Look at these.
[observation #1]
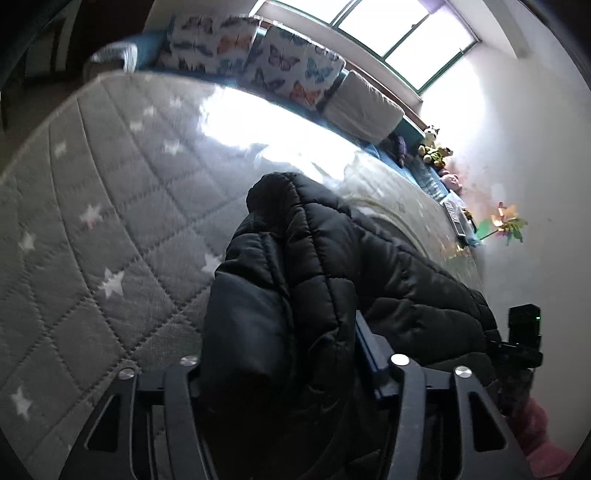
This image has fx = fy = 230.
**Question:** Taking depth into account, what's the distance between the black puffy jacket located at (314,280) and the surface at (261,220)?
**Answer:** 1.8 in.

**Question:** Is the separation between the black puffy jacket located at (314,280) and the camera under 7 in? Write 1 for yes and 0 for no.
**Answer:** 1

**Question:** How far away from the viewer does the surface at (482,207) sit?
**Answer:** 55.9 in.

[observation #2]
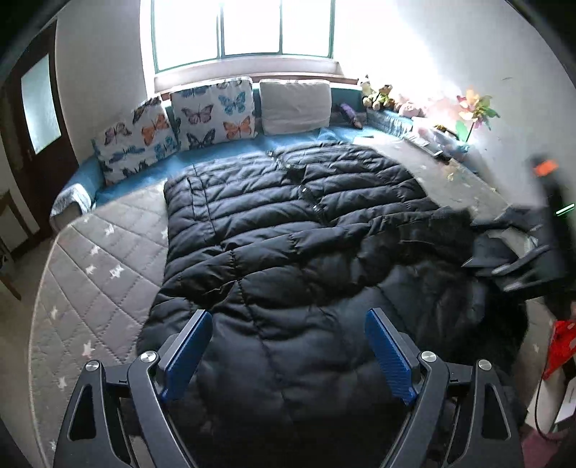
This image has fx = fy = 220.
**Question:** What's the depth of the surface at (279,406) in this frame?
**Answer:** 5.7 in.

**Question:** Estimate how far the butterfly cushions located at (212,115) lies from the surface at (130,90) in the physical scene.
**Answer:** 47.3 in.

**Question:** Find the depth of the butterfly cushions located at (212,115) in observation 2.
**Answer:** 59.4 in.

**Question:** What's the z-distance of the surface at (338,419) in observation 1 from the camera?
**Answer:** 2.8 in.

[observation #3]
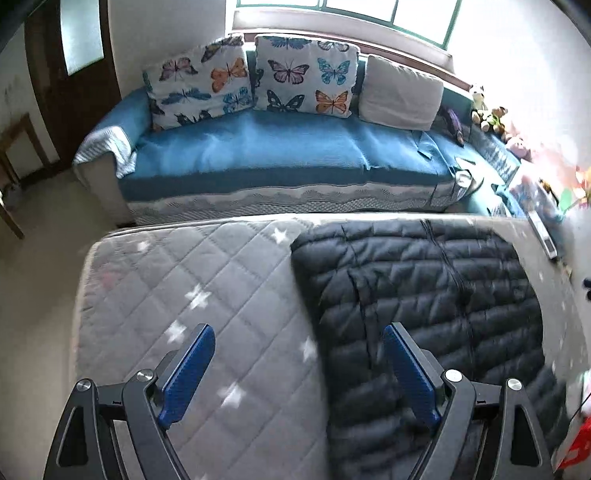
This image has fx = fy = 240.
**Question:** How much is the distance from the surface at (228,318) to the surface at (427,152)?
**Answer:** 55.8 in.

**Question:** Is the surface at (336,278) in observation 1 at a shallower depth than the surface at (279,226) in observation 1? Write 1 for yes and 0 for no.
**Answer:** 1

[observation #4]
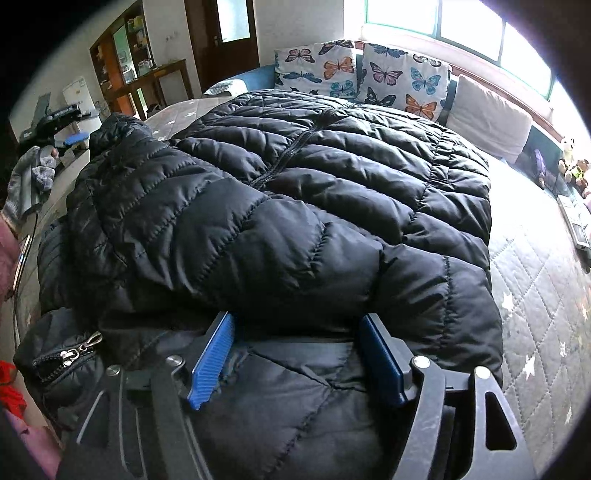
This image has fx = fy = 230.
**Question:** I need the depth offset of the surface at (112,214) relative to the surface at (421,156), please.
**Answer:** -3.5 in.

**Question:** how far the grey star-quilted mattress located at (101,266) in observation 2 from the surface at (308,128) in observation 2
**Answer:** 73.3 in.

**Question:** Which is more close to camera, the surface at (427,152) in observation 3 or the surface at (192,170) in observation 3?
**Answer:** The surface at (192,170) in observation 3.

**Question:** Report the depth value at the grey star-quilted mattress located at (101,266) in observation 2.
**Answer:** 10.6 in.

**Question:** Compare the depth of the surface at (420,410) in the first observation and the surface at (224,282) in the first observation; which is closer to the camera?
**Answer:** The surface at (420,410) in the first observation.

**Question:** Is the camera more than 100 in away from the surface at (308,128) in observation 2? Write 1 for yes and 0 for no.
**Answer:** 0

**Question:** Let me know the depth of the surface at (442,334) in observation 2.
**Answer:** 7.2 in.

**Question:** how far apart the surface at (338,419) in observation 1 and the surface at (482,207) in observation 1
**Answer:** 83.5 in.

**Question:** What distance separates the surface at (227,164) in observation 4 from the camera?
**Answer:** 8.3 in.

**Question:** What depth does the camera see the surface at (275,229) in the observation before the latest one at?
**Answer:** 15.5 in.

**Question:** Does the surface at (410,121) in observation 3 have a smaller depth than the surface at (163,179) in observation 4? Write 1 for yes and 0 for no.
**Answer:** 0

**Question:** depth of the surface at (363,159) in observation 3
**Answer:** 44.9 in.

